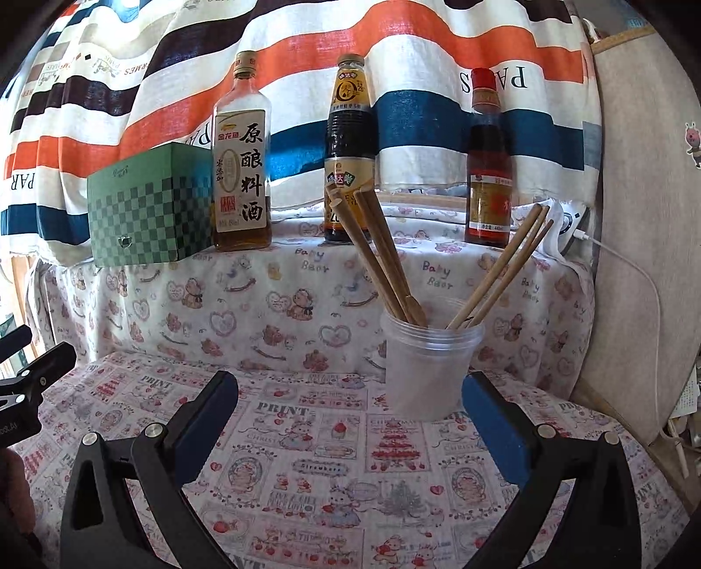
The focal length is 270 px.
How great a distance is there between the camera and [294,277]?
10.83 inches

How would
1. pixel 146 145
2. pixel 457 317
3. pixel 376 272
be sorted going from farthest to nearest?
pixel 146 145 → pixel 457 317 → pixel 376 272

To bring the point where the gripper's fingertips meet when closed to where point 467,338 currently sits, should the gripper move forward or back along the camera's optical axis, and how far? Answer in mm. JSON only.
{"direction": "forward", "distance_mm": 69}

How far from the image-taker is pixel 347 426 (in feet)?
0.754

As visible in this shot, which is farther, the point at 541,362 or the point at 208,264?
the point at 541,362

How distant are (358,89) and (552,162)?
257 millimetres

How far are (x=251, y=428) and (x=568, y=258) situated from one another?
430mm

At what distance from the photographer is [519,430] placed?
0.203 ft

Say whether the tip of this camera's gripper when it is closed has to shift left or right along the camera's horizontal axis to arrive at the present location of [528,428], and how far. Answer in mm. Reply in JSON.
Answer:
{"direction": "right", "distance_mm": 53}

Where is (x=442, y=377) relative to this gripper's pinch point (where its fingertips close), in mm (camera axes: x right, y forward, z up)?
(77, 84, -34)

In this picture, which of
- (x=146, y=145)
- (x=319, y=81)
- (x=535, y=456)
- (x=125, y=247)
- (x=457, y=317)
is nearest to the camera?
(x=535, y=456)

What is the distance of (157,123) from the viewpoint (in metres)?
0.266

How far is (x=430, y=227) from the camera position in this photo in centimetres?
36.7

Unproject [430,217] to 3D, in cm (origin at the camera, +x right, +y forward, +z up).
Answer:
(11.9, 37.8, 11.6)

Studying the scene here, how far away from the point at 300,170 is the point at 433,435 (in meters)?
0.336

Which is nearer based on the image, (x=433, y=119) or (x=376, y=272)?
(x=376, y=272)

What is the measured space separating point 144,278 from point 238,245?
14.2 centimetres

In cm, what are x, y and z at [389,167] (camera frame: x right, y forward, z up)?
(4.1, 25.7, 13.3)

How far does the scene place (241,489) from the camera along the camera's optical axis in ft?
0.495

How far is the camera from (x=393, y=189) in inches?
10.42

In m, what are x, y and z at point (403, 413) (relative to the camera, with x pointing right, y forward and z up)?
(0.051, 0.240, -0.115)

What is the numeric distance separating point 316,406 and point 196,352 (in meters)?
0.172

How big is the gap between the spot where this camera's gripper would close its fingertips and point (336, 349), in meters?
0.178

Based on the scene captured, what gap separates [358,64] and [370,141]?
4.32 inches

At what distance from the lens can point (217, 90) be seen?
10.74 inches

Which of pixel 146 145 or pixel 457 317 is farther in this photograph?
pixel 146 145

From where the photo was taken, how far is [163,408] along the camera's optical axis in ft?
0.722
